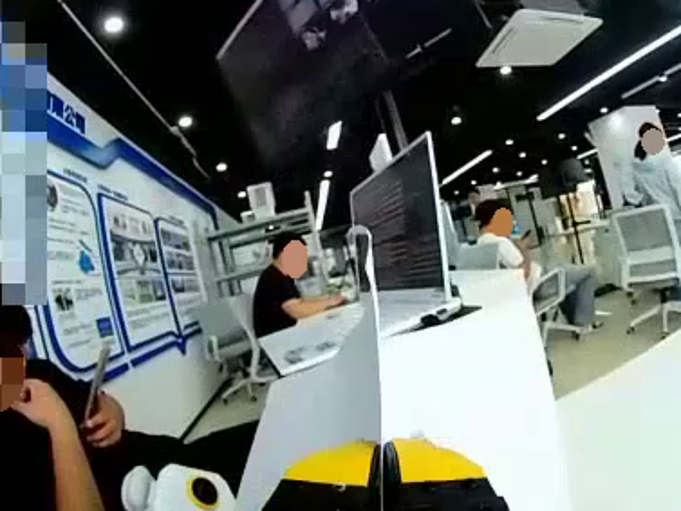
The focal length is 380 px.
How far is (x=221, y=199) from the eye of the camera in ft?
17.158

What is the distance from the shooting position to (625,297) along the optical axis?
2.953 meters

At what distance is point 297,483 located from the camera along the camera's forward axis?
82 millimetres

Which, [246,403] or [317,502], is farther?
[246,403]

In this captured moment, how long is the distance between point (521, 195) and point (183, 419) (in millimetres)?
4788

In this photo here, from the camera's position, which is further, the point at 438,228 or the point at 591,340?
the point at 591,340

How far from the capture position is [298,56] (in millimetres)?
660

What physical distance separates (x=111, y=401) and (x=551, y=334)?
3028 mm

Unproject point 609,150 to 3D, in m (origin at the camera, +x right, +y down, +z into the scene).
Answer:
(4.016, -1.653, 4.564)

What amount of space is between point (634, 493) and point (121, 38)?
3.098m

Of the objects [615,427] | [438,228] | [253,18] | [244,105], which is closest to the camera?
[615,427]

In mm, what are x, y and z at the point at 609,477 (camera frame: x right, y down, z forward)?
(218, 185, 216)

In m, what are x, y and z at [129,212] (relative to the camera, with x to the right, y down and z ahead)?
(-1.664, -0.347, 2.651)

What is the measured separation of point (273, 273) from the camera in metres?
2.432

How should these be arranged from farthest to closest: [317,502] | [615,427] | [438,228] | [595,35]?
1. [595,35]
2. [438,228]
3. [615,427]
4. [317,502]

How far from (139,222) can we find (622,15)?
15.362 feet

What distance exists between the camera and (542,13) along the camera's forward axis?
2120 millimetres

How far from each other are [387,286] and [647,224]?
7.215ft

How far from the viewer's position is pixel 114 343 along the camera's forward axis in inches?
78.88

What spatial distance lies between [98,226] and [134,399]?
1.120 m

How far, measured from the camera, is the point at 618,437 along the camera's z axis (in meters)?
0.262

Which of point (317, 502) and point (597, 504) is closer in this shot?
point (317, 502)

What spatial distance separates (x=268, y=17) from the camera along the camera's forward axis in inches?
26.26
